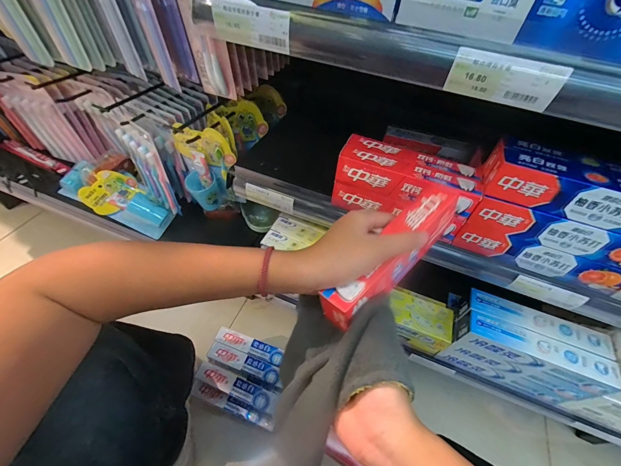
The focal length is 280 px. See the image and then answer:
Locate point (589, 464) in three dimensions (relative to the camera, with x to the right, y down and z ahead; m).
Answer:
(0.623, 0.517, 0.634)

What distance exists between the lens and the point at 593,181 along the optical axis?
30.9 centimetres

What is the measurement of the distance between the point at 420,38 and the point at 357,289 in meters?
0.239

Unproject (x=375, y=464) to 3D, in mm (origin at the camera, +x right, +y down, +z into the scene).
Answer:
(45, 159, 195)

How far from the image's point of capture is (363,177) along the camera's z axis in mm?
401

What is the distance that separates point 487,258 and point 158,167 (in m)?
0.652

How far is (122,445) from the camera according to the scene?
25.9cm

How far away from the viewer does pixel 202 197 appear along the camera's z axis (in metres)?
0.628

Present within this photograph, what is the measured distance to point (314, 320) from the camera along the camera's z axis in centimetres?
29.3

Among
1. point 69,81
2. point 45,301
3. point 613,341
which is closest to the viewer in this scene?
point 45,301

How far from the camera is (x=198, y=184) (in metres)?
0.641

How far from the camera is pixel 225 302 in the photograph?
0.793m

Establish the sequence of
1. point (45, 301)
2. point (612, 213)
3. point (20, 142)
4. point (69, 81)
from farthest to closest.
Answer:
point (20, 142)
point (69, 81)
point (612, 213)
point (45, 301)

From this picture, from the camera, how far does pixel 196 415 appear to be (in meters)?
0.628

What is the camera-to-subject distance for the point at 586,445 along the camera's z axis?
0.643 meters

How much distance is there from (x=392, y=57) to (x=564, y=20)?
13.2 centimetres

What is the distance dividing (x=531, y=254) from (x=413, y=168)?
20.0cm

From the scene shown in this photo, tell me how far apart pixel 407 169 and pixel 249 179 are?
0.263 metres

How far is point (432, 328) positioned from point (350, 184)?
1.061 feet

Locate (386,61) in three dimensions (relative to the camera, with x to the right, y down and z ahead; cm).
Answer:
(7.7, -17.2, 28.6)

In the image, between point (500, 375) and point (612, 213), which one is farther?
point (500, 375)

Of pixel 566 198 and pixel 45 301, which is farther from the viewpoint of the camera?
pixel 566 198

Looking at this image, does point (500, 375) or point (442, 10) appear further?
point (500, 375)
